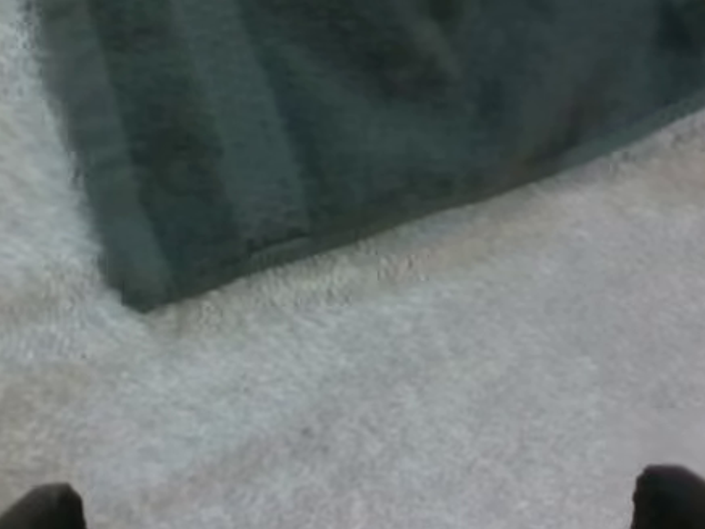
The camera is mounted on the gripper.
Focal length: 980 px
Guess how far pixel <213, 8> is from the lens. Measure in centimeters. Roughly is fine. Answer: 35 cm
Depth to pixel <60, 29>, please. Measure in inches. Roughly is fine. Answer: 13 in
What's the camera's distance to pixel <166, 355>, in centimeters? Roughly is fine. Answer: 32 cm
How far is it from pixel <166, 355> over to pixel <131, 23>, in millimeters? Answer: 112 mm
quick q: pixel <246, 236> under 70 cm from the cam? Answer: yep
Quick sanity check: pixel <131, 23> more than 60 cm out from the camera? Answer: nope
